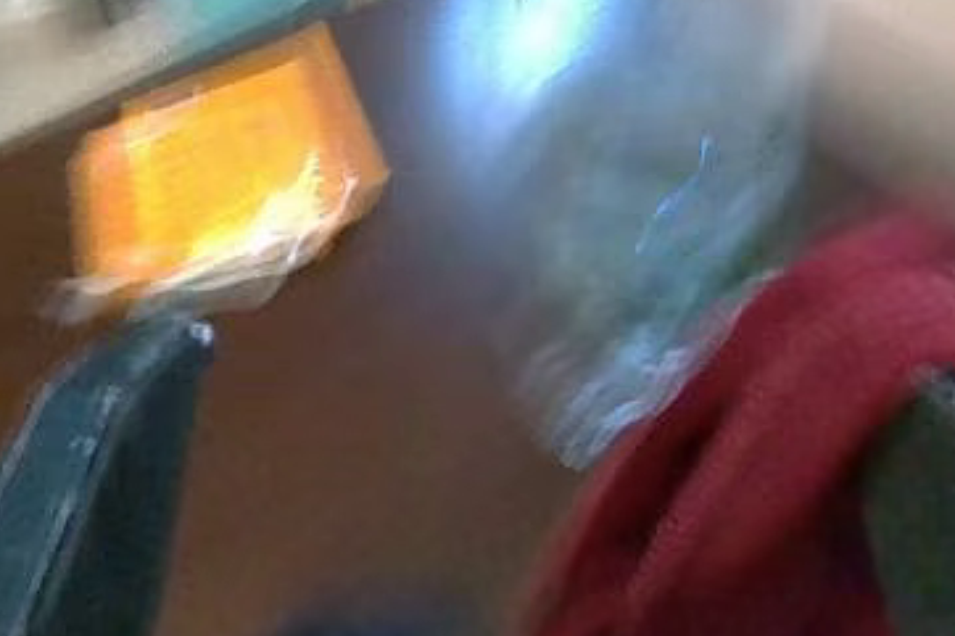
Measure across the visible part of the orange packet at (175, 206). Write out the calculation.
Physical size ~ 15.8 cm
Edges: (71, 249), (369, 127)
Size in the image = sqrt((369 - 71)**2 + (249 - 127)**2) = 322 px
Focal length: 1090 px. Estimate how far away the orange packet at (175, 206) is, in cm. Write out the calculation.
Depth = focal length * physical size / size in the image = 1090 * 15.8 / 322 = 53.5 cm
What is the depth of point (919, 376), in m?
0.089
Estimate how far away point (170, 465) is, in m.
0.097
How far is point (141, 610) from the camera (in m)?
0.087
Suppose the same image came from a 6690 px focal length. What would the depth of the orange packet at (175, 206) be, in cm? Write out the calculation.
Depth = focal length * physical size / size in the image = 6690 * 15.8 / 322 = 328.3 cm
